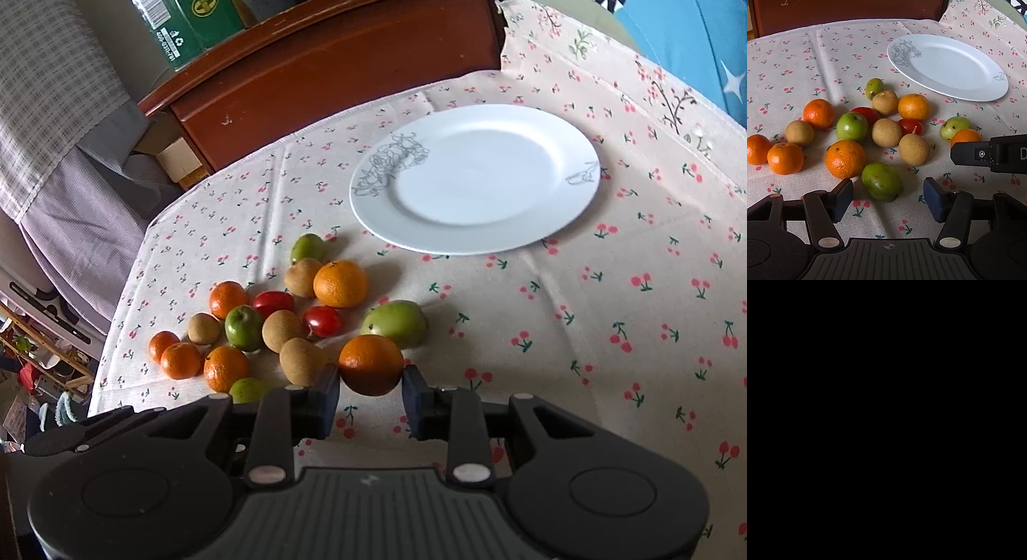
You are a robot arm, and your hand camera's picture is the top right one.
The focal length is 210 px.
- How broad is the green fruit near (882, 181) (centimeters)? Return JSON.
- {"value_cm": 3}
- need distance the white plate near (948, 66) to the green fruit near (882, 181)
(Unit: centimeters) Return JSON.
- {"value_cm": 24}
